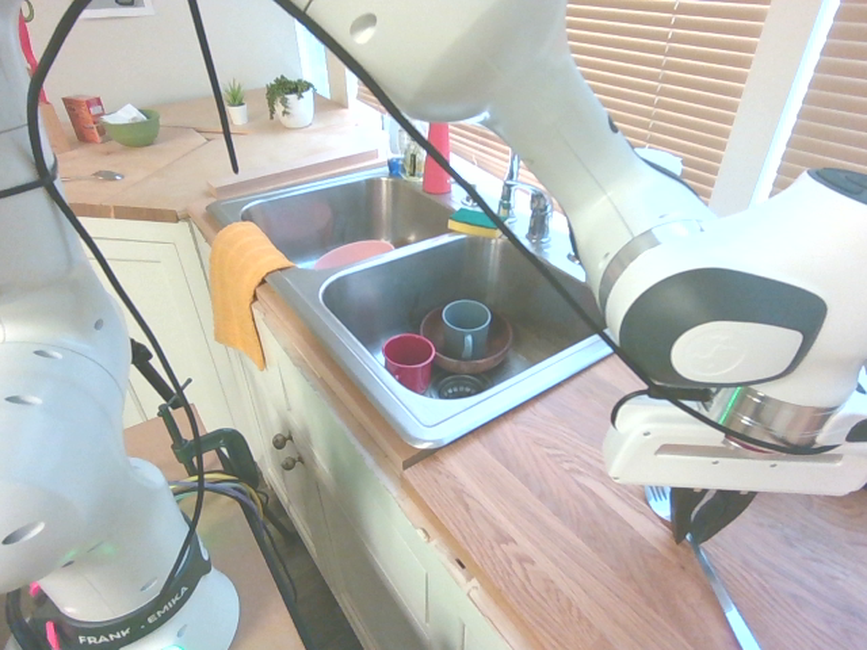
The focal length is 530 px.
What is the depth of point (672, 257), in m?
0.297
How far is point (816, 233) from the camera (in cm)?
28.2
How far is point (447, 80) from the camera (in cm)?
22.1
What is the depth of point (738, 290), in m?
0.281
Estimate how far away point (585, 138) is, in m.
0.347
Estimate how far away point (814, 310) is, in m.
0.284
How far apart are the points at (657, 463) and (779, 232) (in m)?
0.203
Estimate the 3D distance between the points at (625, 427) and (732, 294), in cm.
15.9
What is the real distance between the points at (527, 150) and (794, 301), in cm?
17.8
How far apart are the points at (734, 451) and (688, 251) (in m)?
0.195
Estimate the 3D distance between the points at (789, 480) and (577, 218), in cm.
26.3
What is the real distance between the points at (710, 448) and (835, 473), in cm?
9.8
